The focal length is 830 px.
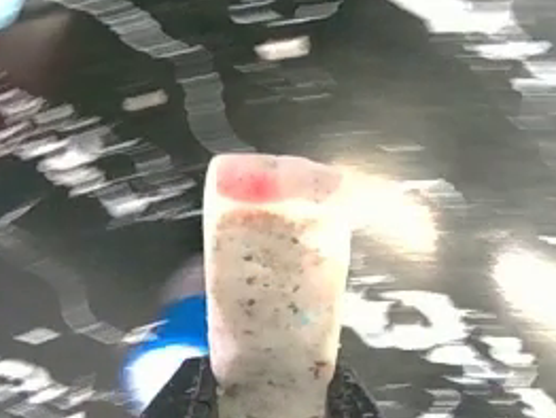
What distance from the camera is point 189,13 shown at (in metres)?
0.260

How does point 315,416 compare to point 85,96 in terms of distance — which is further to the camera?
point 85,96

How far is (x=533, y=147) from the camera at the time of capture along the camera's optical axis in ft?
0.839

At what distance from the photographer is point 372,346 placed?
288 millimetres

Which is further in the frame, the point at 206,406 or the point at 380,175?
the point at 380,175

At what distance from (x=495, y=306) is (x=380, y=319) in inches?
1.53

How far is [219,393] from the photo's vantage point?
0.134 metres

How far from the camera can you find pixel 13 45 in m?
0.272

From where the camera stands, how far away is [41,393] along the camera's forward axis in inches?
12.56

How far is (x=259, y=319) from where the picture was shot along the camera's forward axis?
0.124 metres

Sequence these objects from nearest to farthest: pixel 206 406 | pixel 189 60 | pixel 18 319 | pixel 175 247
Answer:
pixel 206 406 → pixel 189 60 → pixel 175 247 → pixel 18 319

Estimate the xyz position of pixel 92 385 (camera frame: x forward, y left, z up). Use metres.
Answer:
(0.313, 0.071, -0.067)

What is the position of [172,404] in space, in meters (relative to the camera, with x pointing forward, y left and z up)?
(0.113, 0.015, -0.027)

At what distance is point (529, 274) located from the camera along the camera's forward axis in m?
0.270

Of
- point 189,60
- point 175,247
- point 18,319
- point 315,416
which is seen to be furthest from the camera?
point 18,319

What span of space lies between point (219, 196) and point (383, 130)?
156 mm

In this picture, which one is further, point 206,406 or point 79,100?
point 79,100

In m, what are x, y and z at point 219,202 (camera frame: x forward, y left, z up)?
(0.113, 0.008, 0.001)

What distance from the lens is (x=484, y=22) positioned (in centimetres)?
24.6

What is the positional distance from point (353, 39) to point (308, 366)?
0.146 meters

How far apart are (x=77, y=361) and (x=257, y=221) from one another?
0.716ft

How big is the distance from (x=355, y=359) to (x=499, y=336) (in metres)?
0.051

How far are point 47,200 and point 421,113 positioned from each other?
0.131m
